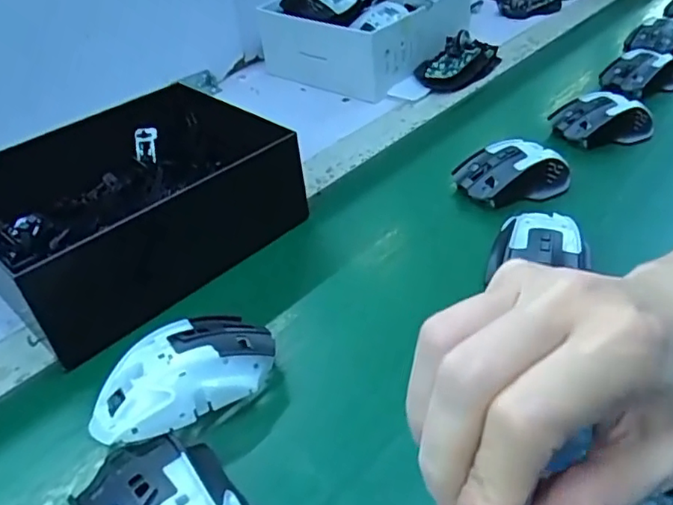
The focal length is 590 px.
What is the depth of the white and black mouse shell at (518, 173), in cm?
55.3
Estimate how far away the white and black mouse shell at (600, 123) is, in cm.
62.4
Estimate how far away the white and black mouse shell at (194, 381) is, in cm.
37.0
